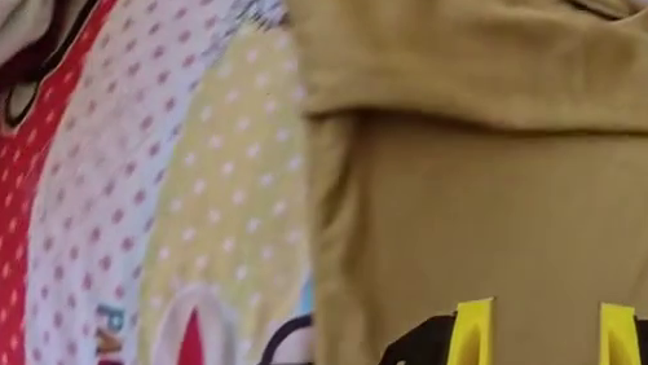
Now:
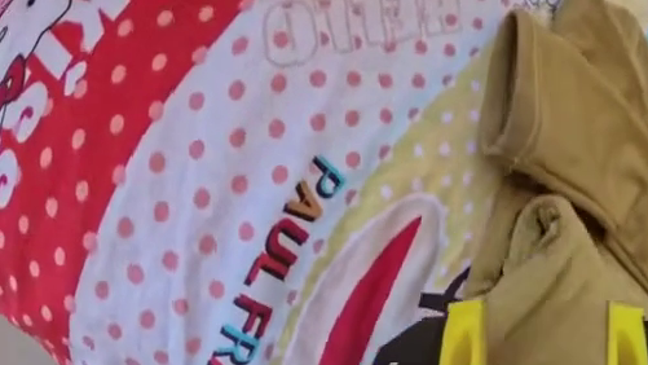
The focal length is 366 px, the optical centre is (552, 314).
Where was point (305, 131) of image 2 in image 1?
[84, 293]
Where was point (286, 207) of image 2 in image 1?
[98, 350]
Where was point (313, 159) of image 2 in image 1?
[97, 309]
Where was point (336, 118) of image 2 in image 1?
[96, 271]
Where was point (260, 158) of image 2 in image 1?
[73, 325]
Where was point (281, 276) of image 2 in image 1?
out of view
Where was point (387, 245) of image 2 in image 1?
[182, 343]
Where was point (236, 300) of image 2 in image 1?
out of view
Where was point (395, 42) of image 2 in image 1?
[111, 181]
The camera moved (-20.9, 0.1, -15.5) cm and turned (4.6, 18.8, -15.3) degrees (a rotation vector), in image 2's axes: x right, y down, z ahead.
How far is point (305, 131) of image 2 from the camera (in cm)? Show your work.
Same point in image 1: (84, 293)
Lens distortion: too large to triangulate
Depth ≈ 16.9 cm
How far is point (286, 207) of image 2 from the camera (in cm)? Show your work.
Same point in image 1: (98, 350)
Lens distortion: too large to triangulate
Depth ≈ 17.7 cm
